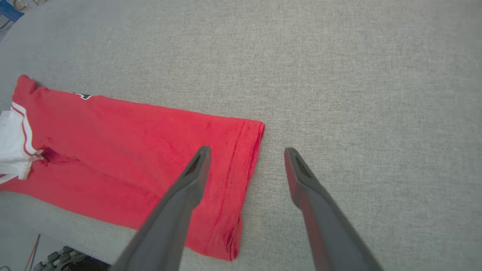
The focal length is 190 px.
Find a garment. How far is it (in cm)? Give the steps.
Location: (119, 146)
Edges: (115, 223), (139, 104)
Apparent span = √((139 - 115)² + (223 - 104)²) = 121 px
Physical span ≈ 13.6 cm
Distance = focal length × physical span / apparent span = 190 × 13.6 / 121 = 21.4 cm
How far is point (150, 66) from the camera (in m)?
0.237
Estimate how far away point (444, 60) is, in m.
0.161
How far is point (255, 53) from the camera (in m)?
0.205
